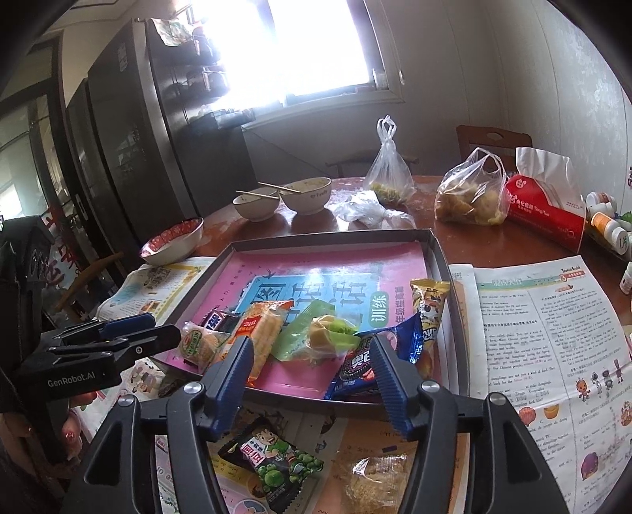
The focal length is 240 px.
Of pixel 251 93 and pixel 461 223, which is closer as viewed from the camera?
pixel 461 223

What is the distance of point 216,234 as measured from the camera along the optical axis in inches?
21.46

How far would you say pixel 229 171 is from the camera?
1.130 meters

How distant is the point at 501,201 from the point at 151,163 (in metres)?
1.122

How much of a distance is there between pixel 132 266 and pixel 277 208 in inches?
48.76

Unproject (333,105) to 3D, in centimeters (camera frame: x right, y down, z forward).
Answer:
(10.4, -89.8, 104.4)

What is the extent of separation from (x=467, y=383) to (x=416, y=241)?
20.3 cm

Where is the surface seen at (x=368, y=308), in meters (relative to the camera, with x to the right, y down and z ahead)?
(0.057, 0.033, 0.245)

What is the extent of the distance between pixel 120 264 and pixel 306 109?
4.145 ft

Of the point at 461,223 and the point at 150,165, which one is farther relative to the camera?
the point at 150,165

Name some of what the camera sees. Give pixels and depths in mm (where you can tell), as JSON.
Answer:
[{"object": "red tissue pack", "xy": [545, 210]}, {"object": "blue Oreo pack", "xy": [363, 364]}, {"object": "green-pea pack", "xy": [277, 463], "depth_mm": 128}, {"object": "green-wrapped sweet", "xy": [320, 336], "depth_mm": 189}, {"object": "orange cake pack", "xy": [261, 336], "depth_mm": 211}, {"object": "round green-label biscuit pack", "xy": [196, 344], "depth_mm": 199}]

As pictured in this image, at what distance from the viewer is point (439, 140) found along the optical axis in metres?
0.998

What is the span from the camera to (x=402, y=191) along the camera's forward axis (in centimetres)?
44.0

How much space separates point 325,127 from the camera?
1.132 metres

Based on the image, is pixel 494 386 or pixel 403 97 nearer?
pixel 494 386

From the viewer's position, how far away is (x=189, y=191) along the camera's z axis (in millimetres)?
889

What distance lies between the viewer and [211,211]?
3.380ft

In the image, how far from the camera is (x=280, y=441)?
145 millimetres
